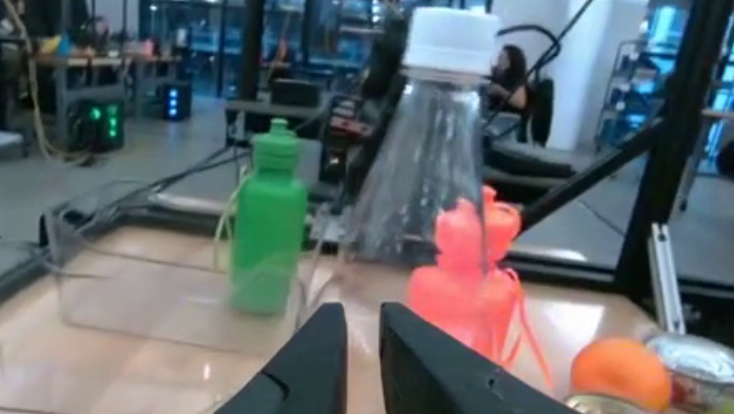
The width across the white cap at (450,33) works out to 0.021m.
